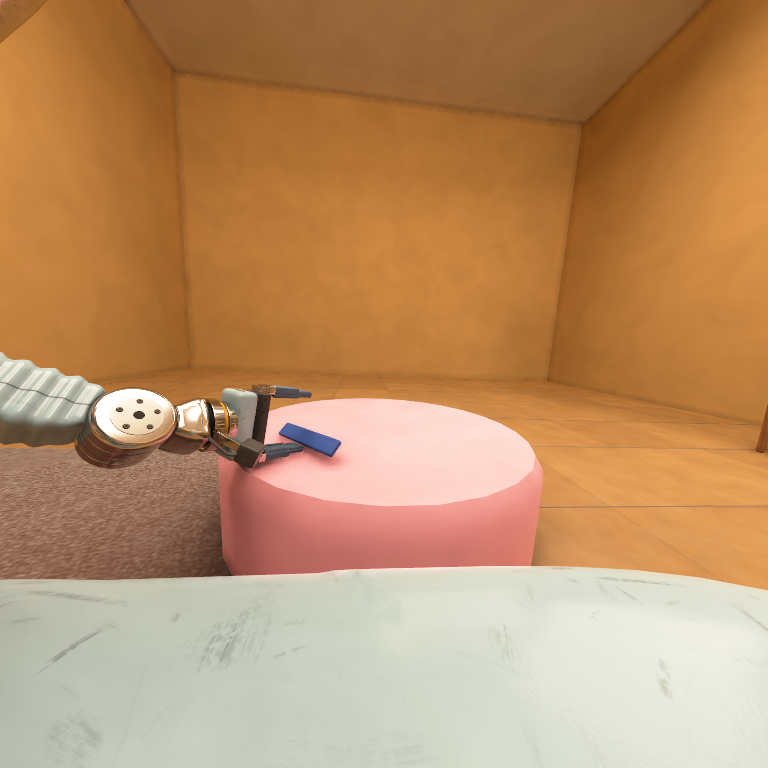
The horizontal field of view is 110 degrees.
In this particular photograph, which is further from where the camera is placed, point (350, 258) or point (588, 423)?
point (350, 258)

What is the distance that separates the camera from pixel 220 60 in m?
2.581

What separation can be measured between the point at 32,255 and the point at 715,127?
4603mm

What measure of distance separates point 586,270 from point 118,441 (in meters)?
3.930

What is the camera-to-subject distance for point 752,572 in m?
0.506

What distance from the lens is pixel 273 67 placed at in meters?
2.624

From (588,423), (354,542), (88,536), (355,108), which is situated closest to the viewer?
(354,542)

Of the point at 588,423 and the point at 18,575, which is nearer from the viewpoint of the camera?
the point at 18,575

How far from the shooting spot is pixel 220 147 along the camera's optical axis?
2849 mm

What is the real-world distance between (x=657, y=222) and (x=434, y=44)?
8.098ft

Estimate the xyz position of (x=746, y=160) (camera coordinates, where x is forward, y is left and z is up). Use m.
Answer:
(1.757, -2.366, 1.458)

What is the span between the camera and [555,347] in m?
3.424

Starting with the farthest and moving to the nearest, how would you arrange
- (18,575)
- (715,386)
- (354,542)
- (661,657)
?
(715,386), (18,575), (354,542), (661,657)

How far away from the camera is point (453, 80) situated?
105.03 inches

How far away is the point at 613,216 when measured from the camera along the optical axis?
2685mm

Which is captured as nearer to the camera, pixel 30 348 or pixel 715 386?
pixel 30 348

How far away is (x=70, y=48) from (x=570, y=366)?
4.917 meters

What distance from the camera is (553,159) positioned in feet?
10.323

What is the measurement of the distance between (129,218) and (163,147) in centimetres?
97.1

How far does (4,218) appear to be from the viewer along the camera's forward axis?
1482 mm

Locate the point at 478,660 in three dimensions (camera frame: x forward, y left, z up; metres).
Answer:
(0.060, -0.021, -0.062)

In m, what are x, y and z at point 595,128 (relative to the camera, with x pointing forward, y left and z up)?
(2.933, -2.304, 2.784)

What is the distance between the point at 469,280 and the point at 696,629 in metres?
3.599
